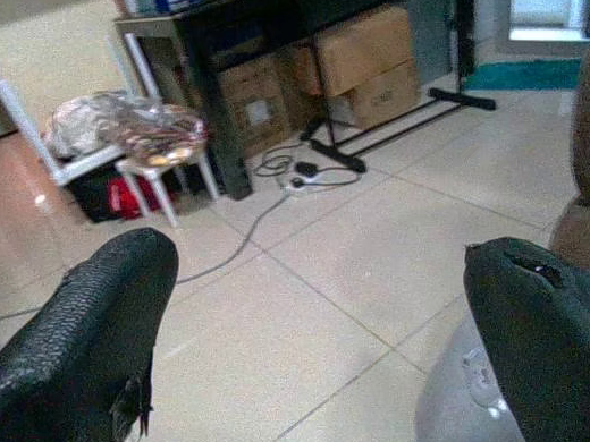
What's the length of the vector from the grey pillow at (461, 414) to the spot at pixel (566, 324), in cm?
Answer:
64.4
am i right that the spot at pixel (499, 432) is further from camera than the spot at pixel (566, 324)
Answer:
Yes.
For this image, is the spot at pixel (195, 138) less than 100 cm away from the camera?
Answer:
No.
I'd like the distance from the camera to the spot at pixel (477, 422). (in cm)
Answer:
61.2
